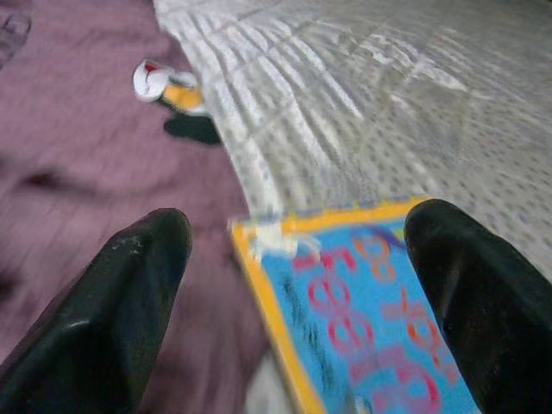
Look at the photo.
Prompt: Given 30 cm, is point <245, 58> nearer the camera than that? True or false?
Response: false

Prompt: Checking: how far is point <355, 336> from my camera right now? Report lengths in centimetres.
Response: 20 cm

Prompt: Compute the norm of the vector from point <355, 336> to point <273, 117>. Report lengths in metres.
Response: 0.25 m

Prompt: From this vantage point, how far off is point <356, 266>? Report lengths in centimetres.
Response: 23 cm

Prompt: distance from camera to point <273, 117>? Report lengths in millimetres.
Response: 372 mm

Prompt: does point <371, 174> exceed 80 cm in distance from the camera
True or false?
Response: false

